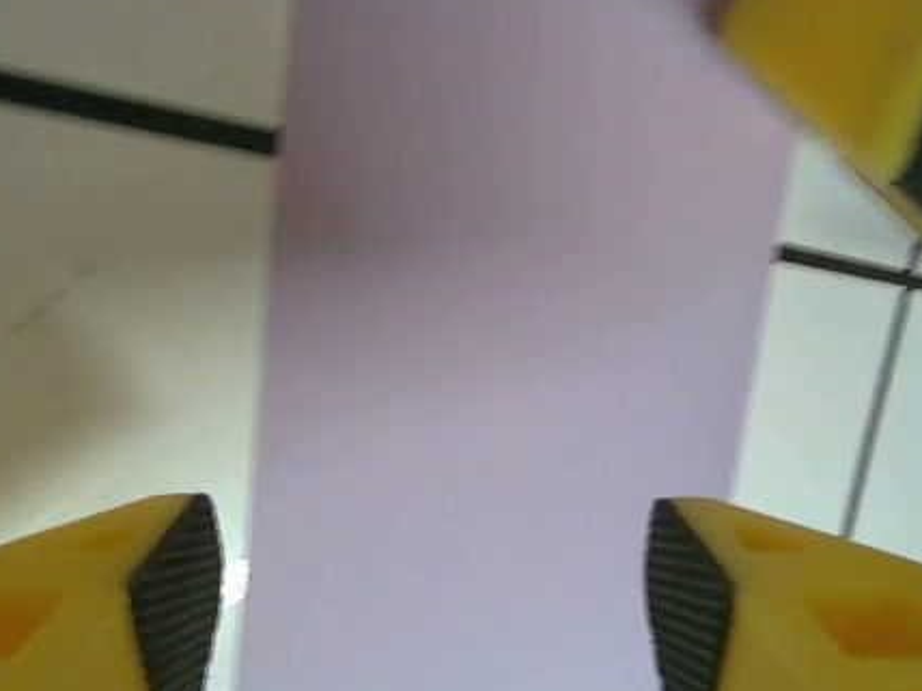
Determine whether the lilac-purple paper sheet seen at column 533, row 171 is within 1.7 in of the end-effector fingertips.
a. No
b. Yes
a
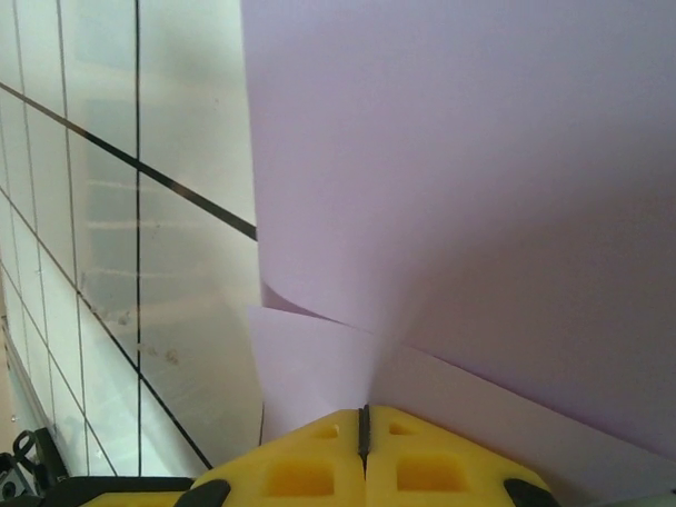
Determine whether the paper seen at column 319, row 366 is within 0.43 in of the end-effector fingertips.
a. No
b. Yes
a
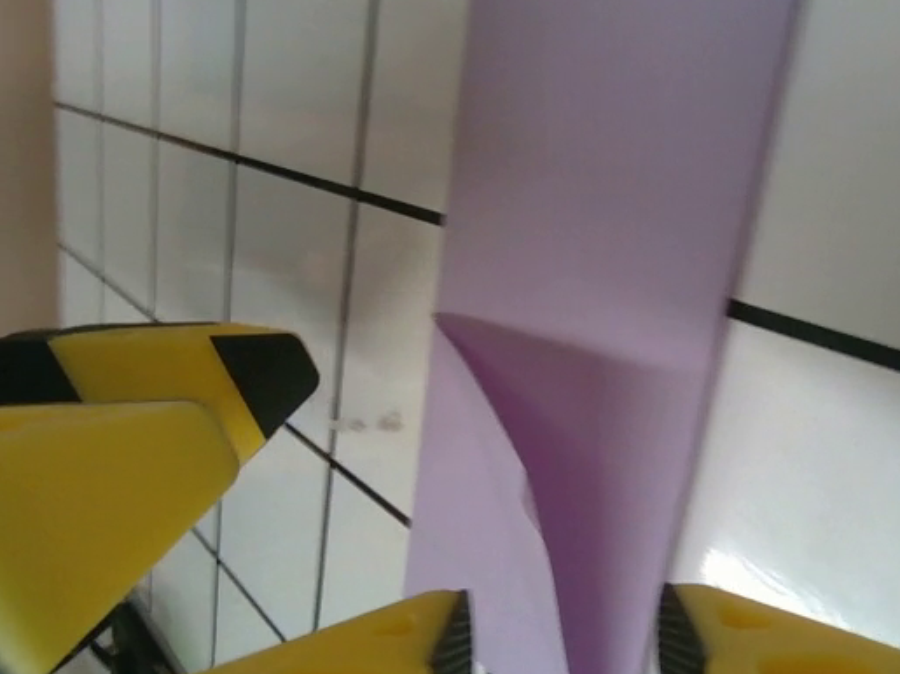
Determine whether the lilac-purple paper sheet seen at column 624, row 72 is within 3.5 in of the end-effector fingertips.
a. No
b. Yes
a
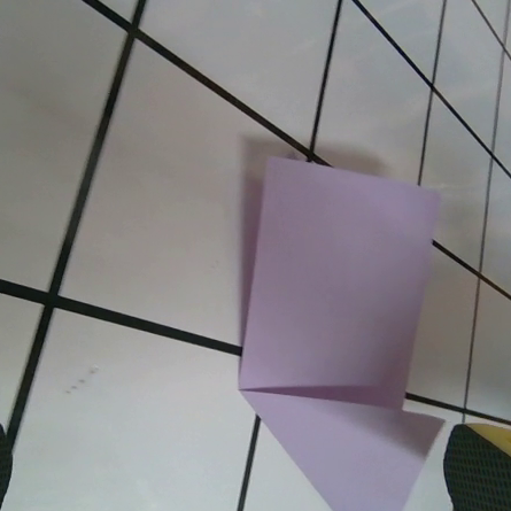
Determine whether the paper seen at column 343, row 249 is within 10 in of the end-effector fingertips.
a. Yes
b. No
a
